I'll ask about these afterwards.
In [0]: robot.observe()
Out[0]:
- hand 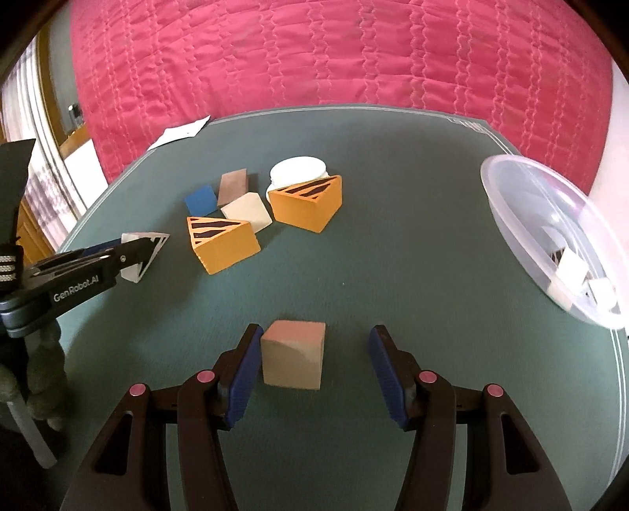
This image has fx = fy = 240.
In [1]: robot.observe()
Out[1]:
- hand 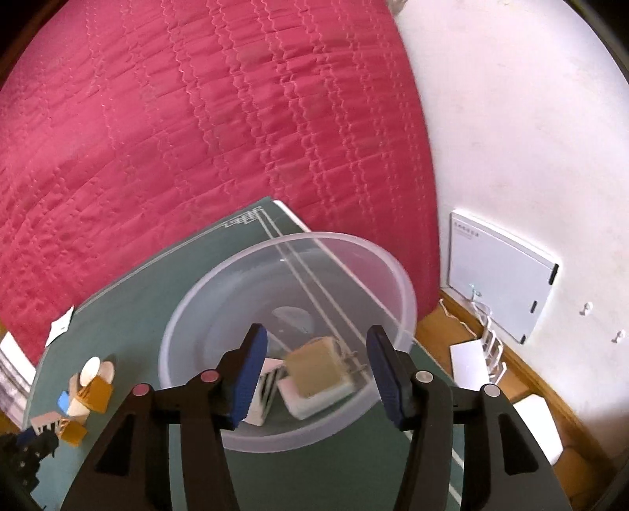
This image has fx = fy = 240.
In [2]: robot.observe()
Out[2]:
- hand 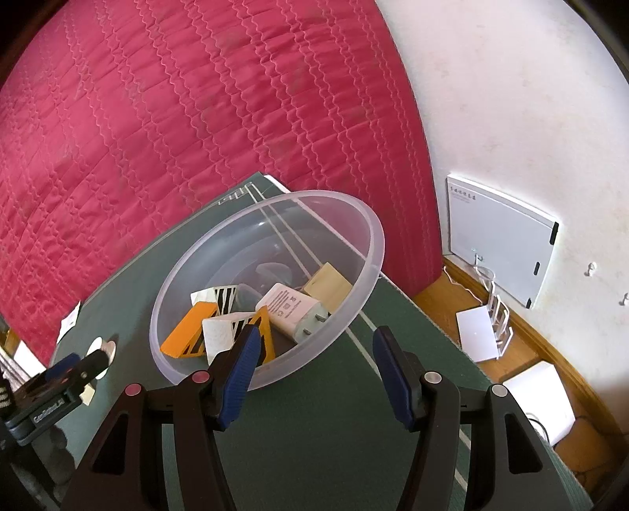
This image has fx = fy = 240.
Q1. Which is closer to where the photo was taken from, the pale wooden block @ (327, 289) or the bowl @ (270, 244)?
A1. pale wooden block

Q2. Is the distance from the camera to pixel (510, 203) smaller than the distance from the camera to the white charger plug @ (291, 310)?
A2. no

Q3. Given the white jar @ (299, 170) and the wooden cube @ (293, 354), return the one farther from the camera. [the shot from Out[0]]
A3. white jar

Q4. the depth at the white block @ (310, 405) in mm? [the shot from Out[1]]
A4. 131

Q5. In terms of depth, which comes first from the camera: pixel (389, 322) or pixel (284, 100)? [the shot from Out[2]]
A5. pixel (389, 322)

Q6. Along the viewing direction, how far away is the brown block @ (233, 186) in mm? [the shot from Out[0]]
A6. 215

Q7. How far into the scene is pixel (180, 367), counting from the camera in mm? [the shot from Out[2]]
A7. 143

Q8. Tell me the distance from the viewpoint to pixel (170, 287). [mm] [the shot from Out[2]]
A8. 226

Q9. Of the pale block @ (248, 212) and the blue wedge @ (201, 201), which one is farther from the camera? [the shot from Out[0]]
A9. blue wedge

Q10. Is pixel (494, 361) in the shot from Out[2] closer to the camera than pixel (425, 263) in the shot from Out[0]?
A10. no

